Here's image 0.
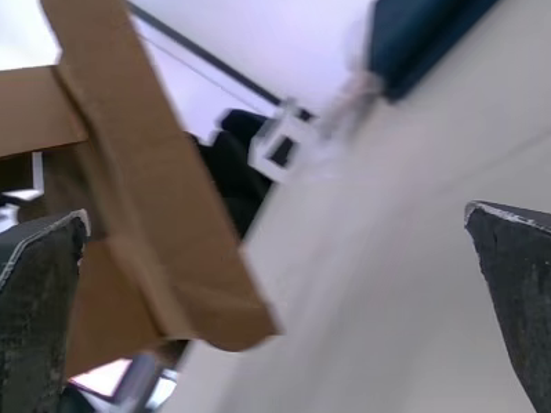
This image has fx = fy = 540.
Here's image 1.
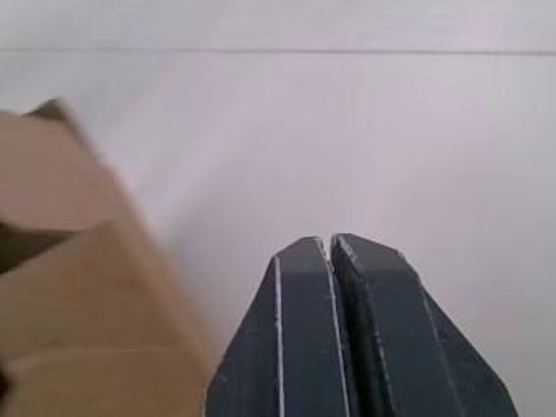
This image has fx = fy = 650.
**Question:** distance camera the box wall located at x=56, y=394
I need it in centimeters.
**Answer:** 10.1 centimeters

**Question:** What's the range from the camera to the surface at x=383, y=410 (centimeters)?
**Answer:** 6.1 centimeters

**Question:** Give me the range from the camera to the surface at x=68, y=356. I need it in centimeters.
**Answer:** 10.1 centimeters

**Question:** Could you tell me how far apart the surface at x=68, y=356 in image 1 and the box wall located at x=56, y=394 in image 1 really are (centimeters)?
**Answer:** 0.6 centimeters

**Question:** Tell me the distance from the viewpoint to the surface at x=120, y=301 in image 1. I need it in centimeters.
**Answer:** 10.3 centimeters

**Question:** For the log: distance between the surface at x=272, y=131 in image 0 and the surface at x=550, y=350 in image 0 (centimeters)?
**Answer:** 75.3 centimeters

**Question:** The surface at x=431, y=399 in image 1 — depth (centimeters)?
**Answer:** 6.1 centimeters

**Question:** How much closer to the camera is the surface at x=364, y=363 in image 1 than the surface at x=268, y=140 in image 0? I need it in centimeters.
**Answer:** 75.5 centimeters

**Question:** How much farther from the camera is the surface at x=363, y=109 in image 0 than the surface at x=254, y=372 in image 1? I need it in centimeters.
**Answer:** 59.8 centimeters

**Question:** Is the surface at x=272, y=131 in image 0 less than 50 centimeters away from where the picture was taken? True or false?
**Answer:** false

